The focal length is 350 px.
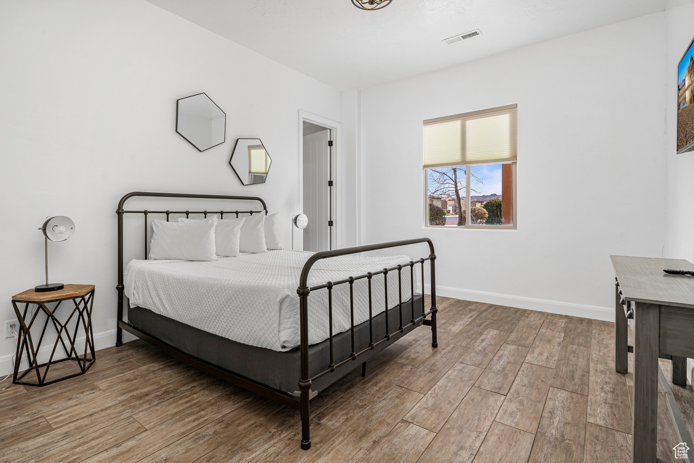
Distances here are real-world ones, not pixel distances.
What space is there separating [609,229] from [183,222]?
12.4 ft

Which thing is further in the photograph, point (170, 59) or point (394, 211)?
point (394, 211)

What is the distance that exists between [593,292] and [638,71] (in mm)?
2006

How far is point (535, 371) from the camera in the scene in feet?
7.30

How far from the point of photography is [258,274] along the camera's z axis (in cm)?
210

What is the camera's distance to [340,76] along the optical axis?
437 centimetres

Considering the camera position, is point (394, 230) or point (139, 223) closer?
point (139, 223)

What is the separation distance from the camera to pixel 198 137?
10.6ft

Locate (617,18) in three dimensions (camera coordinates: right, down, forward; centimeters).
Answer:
(237, -186, 305)

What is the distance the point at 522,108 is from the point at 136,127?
3636 millimetres

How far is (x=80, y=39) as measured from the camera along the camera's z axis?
2.47 metres

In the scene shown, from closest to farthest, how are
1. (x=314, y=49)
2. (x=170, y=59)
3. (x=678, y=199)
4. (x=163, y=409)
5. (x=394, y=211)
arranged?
(x=163, y=409)
(x=678, y=199)
(x=170, y=59)
(x=314, y=49)
(x=394, y=211)

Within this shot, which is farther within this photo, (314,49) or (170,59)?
(314,49)

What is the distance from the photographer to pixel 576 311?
3385 millimetres

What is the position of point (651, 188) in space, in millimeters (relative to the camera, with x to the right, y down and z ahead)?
(2648, -371, 3031)

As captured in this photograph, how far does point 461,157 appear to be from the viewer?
4.07 meters

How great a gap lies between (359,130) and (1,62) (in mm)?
3560

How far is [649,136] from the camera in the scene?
3023 millimetres

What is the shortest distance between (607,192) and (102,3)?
4453 millimetres

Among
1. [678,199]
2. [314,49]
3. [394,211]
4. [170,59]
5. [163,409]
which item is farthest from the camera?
[394,211]

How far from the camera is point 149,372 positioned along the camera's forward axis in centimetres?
224

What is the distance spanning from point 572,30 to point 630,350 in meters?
2.84

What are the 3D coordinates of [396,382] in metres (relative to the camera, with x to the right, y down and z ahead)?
(0.30, 0.91, 2.10)
